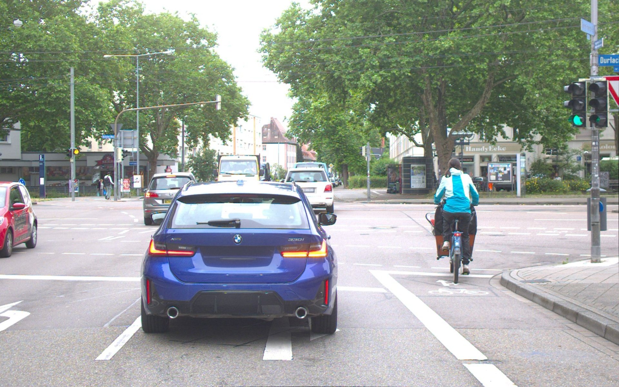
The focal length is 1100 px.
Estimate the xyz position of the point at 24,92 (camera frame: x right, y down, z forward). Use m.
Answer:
(-20.37, -6.96, 79.65)

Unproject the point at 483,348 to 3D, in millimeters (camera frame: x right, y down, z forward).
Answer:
(1568, 1407, 9841)

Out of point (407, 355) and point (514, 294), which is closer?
point (407, 355)

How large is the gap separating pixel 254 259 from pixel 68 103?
72.8 metres

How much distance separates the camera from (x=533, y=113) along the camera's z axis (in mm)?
69525

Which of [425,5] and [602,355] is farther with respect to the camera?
[425,5]

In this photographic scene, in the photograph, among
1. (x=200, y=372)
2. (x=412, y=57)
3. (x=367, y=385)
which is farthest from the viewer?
(x=412, y=57)

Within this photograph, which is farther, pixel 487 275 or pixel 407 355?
pixel 487 275

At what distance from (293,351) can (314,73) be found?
190ft

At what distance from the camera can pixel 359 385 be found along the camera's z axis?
26.4 feet

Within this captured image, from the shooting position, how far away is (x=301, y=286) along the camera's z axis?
9.36 meters

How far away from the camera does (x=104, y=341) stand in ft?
32.9

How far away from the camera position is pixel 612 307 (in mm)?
11905

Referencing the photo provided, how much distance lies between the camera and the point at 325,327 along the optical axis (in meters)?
9.83

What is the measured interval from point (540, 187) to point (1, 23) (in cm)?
4004

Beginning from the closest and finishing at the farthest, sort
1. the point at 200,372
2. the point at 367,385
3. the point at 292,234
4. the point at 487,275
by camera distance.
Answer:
the point at 367,385
the point at 200,372
the point at 292,234
the point at 487,275

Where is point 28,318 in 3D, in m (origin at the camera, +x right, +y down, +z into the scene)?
(-3.02, 1.39, 11.94)

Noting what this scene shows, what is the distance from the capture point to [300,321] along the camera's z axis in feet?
31.8

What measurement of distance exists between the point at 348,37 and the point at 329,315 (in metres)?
51.7

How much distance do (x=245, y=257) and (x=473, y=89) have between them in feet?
210

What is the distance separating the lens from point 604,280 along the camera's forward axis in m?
15.0

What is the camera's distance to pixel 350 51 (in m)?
61.0

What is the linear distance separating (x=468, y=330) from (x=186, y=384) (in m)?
3.96
